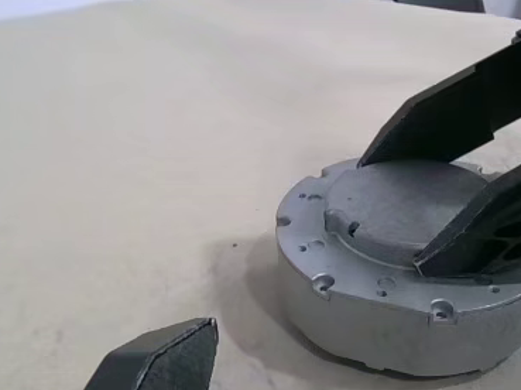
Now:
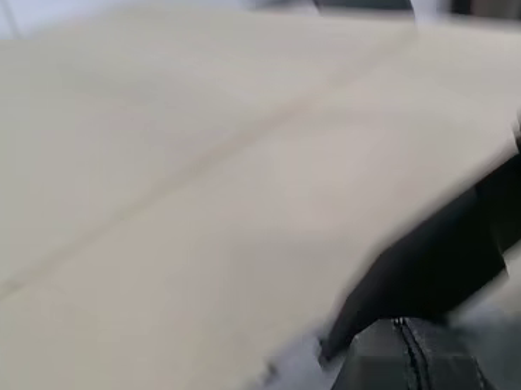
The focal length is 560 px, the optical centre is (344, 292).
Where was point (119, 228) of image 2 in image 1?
[211, 140]
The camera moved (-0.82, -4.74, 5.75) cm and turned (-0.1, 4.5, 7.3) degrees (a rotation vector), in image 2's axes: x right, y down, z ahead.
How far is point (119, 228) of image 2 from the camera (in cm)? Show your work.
Match in image 1: (211, 140)
Lens distortion: small
Corrected for the turn = (211, 140) rotated by (0.1, -4.5, -7.3) degrees = (145, 157)
Disparity in y = 157 − 228 = -71 px
Pixels from centre = 157 − 292 = -135 px
Depth = (focal length × move down − pixels from centre × move ahead) ÷ disparity = (560 × (-4.74) − (-135) × 5.75) ÷ (-71) = (-2654.4 − (-776.25)) ÷ (-71) = -1878.15 ÷ (-71) = 26.5 cm
